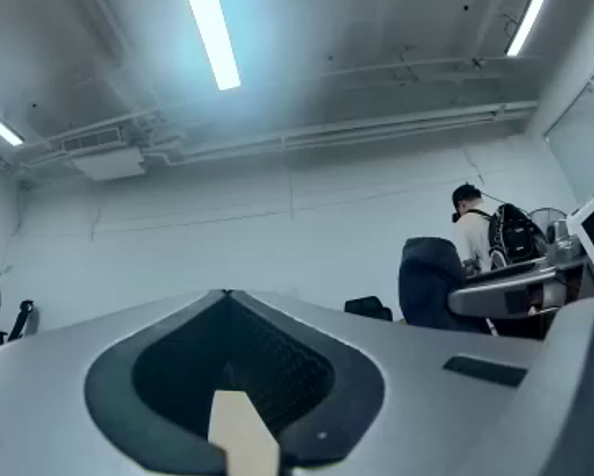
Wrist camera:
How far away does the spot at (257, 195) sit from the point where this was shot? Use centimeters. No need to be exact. The depth is 289 cm.
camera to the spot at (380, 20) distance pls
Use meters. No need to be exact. Maybe 2.24 m.
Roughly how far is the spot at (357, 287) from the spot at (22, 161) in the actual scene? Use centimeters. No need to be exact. Best guess: 495 cm.
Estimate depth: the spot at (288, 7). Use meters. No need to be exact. Depth: 1.86 m.
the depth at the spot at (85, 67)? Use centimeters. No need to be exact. The spot at (85, 67) sits about 155 cm away.
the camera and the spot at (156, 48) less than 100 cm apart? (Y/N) N
